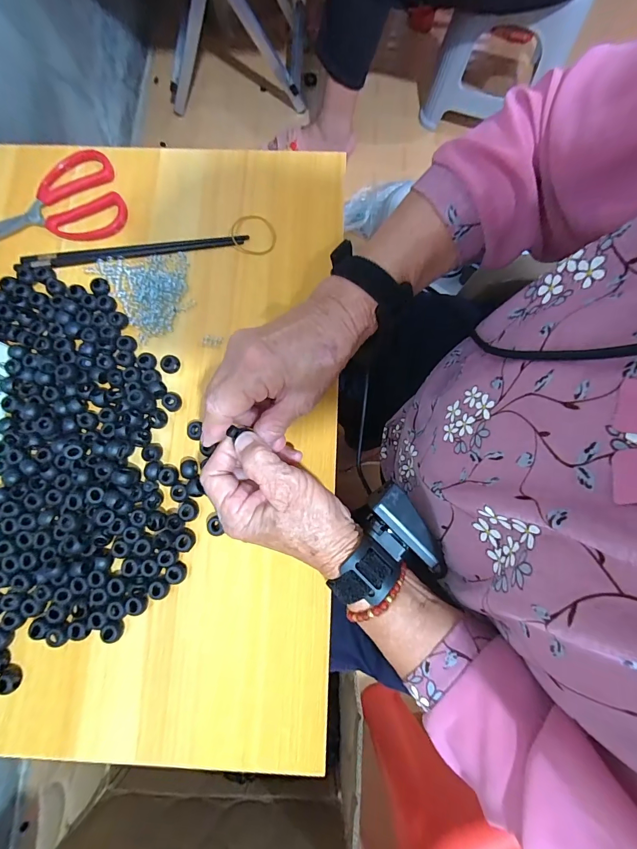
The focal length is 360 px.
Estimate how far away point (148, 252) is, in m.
0.371
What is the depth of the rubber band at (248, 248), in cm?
38.2
